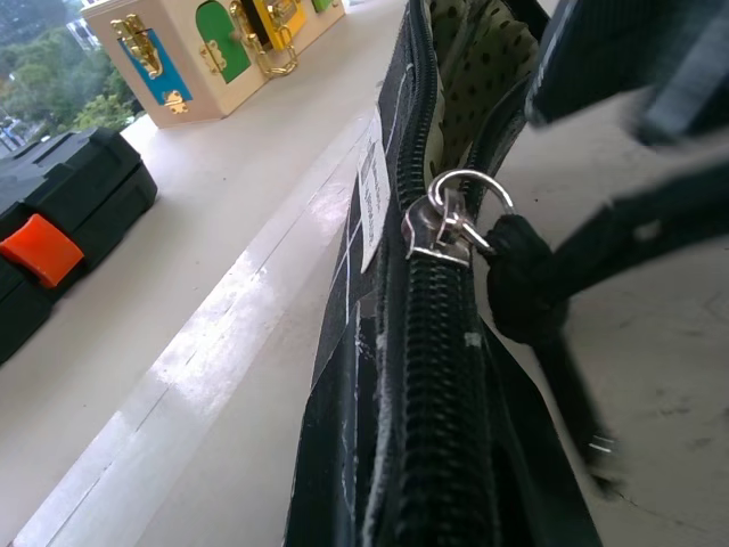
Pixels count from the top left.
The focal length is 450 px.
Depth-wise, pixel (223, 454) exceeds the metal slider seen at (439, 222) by 3 inches.
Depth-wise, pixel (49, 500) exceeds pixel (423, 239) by 4 inches.
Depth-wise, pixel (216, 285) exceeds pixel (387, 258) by 6 inches.
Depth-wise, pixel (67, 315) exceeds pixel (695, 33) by 7 inches.
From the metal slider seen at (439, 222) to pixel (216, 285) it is 7 inches.
